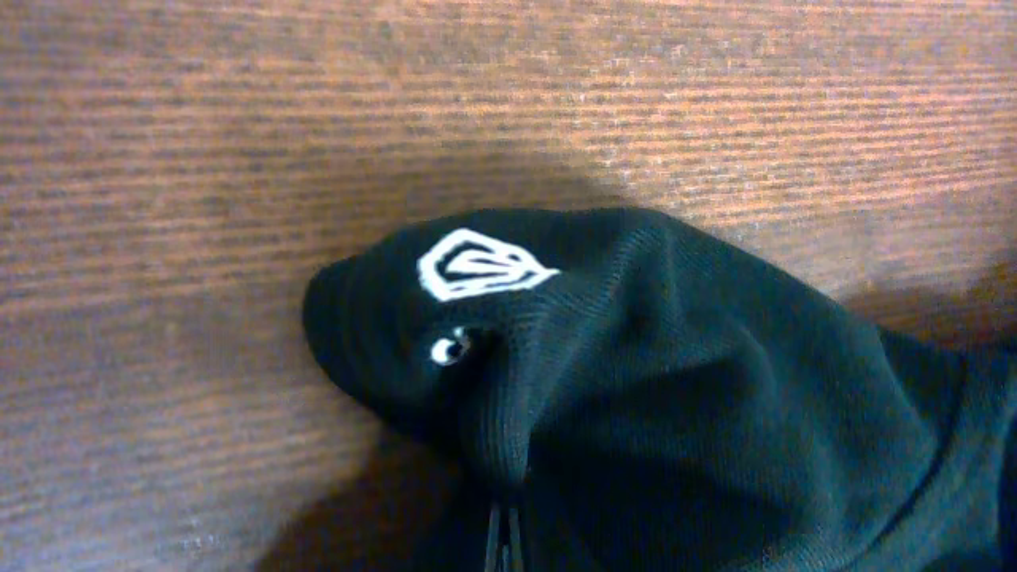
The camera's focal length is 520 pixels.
* **longest extent of the small white logo:** 0.019 m.
* **camera depth of the black garment:** 0.101 m.
